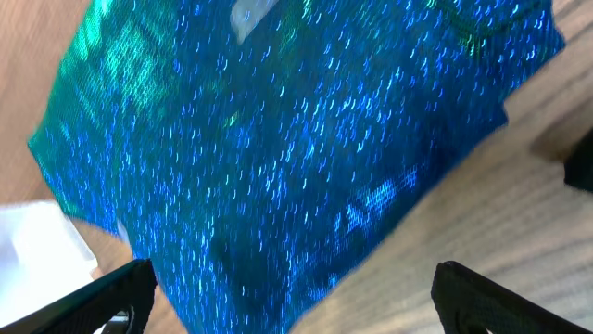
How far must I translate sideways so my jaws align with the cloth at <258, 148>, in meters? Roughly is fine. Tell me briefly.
Measured left/right from the fingertips, the cloth at <258, 148> sits 0.02 m to the left.
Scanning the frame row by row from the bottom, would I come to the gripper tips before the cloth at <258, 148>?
Yes.
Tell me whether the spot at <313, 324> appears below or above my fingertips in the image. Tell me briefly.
In the image, the spot at <313, 324> is below the fingertips.
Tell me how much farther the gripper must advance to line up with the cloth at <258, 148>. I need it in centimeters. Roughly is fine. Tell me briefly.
The gripper's remaining advance to be level with the cloth at <258, 148> is 8 cm.
